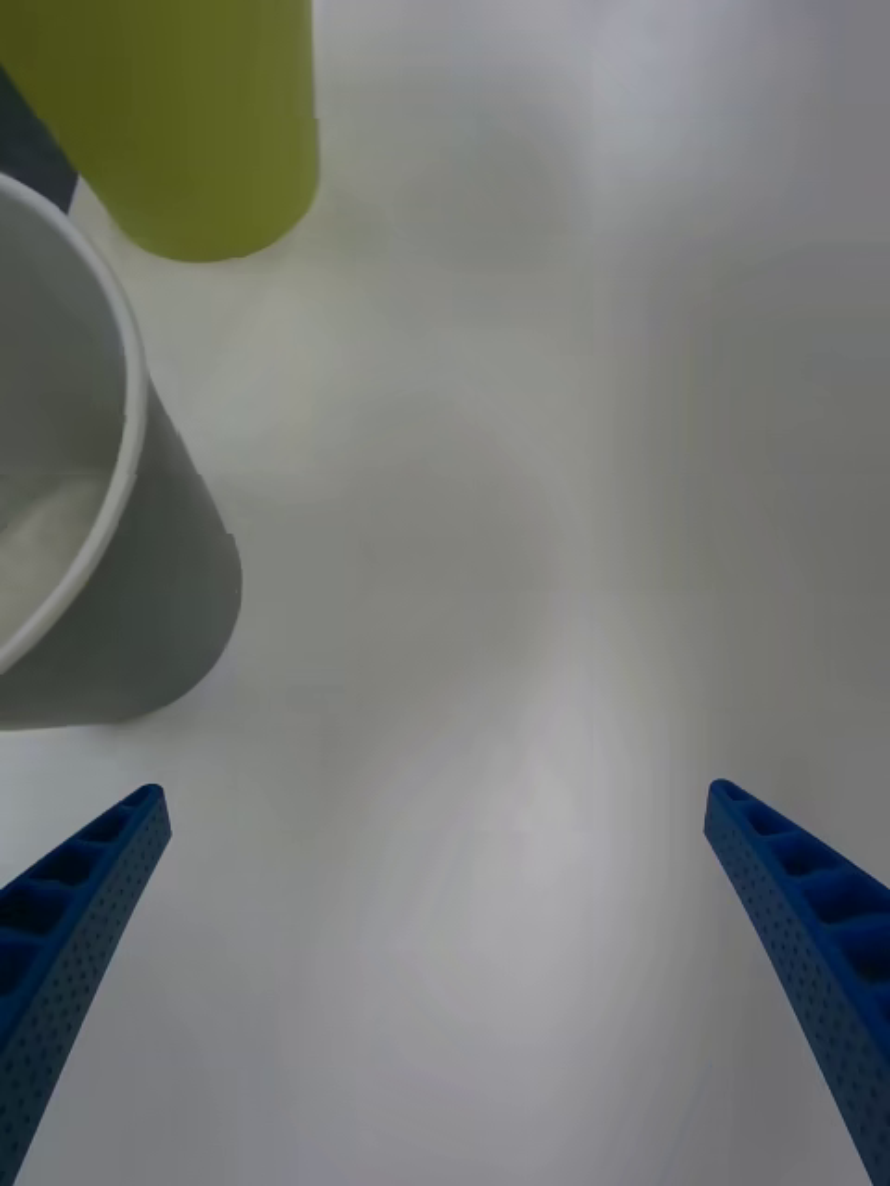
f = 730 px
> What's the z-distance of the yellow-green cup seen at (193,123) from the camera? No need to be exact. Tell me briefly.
Approximately 39 centimetres.
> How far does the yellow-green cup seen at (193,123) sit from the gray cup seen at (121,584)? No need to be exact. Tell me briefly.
29 centimetres or so.
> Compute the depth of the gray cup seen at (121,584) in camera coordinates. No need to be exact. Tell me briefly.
Roughly 25 centimetres from the viewpoint.
